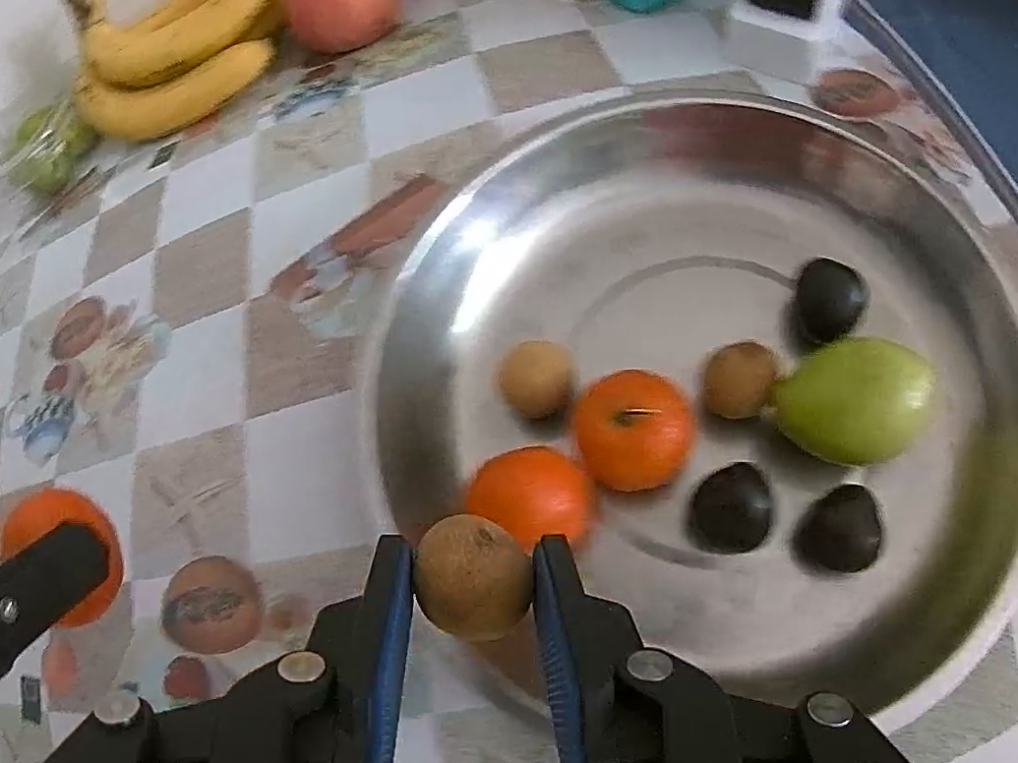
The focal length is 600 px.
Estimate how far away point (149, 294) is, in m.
0.296
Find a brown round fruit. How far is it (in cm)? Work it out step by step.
Position in the image: (470, 572)
Opposite edges: (474, 516), (474, 640)
Size in the image = 640 - 516 = 124 px
Physical size ≈ 2.6 cm
Distance = focal length · physical size / size in the image = 600 · 2.6 / 124 = 12.6 cm
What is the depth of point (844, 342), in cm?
15.7
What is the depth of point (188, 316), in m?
0.279
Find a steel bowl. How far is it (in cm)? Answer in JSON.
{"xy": [640, 230], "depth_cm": 22.5}
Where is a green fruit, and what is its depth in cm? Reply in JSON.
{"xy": [859, 399], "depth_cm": 14.7}
